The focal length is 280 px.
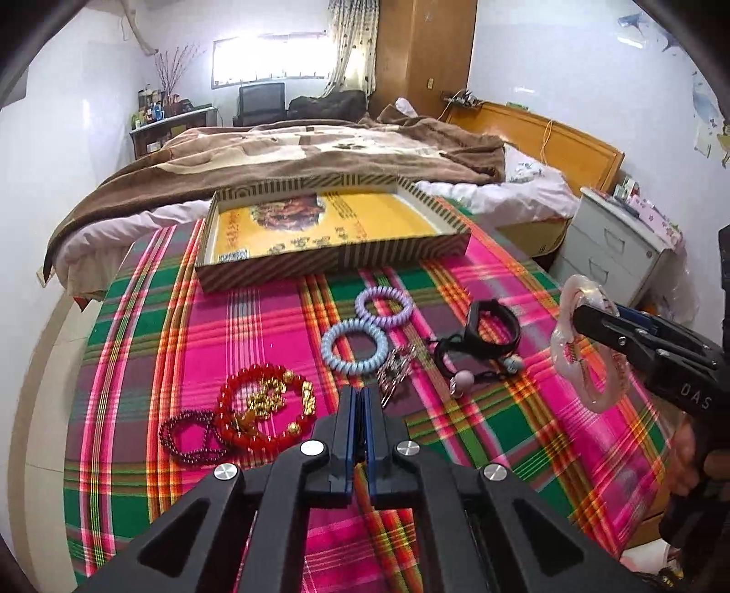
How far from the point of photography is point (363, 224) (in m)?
0.372

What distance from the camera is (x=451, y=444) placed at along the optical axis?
0.172 meters

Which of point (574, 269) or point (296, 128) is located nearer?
point (574, 269)

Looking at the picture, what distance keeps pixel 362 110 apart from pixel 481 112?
1117mm

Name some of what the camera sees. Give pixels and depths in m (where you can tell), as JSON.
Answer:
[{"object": "blue coil hair tie", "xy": [354, 345]}, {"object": "brown blanket", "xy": [297, 155], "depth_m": 0.825}, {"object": "striped yellow-bottomed tray", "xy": [338, 262], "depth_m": 0.290}, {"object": "dark red bead bracelet", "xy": [190, 436]}, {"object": "purple coil hair tie", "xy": [383, 306]}, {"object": "white drawer cabinet", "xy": [612, 247]}]

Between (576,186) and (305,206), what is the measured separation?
1.389 metres

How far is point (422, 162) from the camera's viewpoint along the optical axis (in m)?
0.922

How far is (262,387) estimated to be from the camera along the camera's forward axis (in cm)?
19.0

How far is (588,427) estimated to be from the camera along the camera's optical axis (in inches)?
6.92

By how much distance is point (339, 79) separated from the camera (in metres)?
1.920

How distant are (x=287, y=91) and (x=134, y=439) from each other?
9.434ft

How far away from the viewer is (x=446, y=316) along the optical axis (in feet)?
0.857

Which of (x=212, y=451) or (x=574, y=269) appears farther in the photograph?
(x=574, y=269)

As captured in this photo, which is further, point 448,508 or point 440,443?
point 440,443

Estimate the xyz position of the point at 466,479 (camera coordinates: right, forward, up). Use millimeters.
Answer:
(28, 63, -43)

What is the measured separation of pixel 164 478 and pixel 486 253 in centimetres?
43.3

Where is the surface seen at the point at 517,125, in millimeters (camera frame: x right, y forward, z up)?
(967, 1231, 1206)

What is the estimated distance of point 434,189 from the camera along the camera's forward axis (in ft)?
2.272
